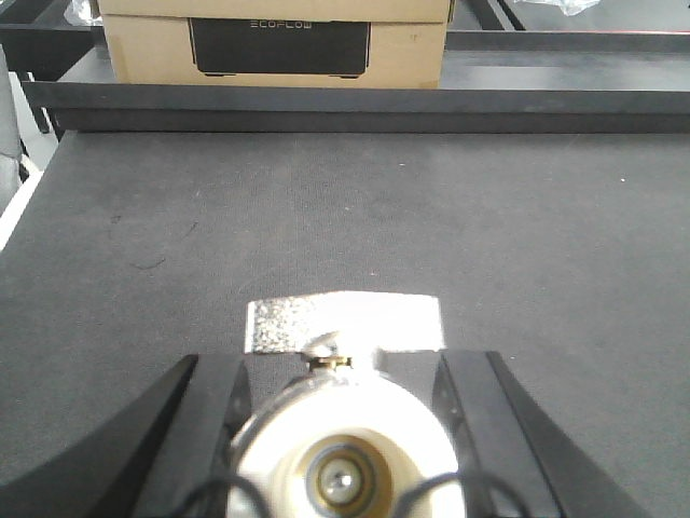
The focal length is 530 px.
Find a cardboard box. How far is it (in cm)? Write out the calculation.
Location: (271, 44)
Endpoints: (108, 44), (443, 44)
Span in pixels = 443 - 108 = 335 px
Actual span ≈ 47.4 cm
Distance from the camera = focal length × actual span / span in pixels = 530 × 47.4 / 335 = 75.0 cm
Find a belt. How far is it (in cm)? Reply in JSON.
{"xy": [345, 216], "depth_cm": 69.7}
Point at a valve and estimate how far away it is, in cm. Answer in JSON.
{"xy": [343, 454], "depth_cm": 9.9}
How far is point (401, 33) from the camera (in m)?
0.762
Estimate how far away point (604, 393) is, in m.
0.522
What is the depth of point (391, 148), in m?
0.812
